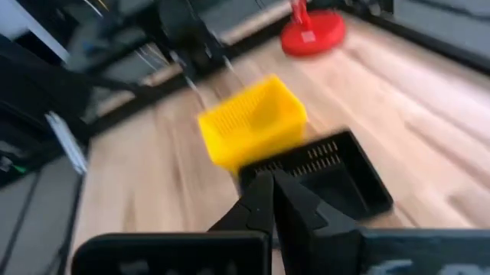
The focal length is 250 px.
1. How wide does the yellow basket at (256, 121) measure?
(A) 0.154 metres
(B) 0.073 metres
A
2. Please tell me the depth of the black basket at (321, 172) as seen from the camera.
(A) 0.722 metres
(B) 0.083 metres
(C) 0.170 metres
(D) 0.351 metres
D
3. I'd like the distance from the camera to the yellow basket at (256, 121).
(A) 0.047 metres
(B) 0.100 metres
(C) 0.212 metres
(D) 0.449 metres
D
